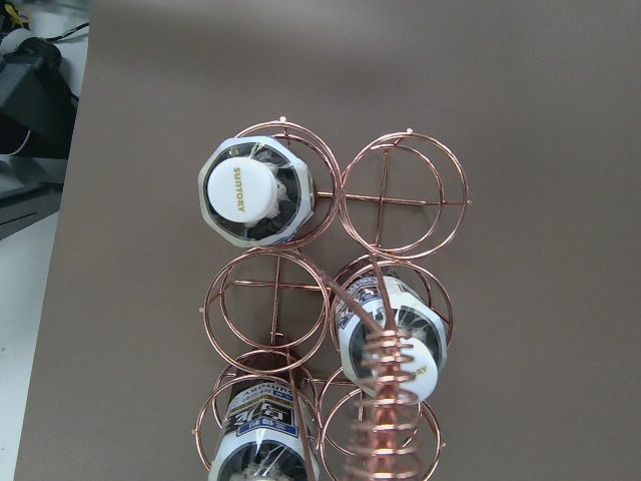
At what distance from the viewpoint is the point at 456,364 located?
44.2 cm

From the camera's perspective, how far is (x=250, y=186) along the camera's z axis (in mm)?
218

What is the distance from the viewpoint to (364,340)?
24.3cm

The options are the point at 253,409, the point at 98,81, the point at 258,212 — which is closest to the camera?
the point at 258,212

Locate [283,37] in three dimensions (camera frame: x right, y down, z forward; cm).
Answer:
(-3.3, -18.6, 42.0)

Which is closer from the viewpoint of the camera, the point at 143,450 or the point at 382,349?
the point at 382,349

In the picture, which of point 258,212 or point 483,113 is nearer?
point 258,212

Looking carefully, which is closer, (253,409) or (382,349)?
(382,349)

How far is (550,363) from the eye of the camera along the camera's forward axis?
445 millimetres

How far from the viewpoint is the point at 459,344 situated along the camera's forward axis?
441 mm

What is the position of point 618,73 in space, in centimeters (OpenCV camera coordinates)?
(27.5, -15.7, 42.8)

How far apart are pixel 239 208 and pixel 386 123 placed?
24.6 centimetres

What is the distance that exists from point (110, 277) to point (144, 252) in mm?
39

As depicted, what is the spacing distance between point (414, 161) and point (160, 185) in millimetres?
233

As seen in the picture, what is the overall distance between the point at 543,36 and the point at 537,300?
0.243 metres

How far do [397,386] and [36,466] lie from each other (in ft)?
1.318

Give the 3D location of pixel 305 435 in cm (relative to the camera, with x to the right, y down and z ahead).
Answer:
(-0.9, 11.5, 27.8)

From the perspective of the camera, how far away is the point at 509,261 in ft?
1.433

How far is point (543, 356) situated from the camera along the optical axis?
444 mm

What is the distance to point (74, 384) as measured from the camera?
434 millimetres

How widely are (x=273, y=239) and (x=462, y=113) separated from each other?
26.2 cm

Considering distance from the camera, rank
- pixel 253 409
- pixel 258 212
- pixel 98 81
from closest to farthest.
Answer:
pixel 258 212, pixel 253 409, pixel 98 81

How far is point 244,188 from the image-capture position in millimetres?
218
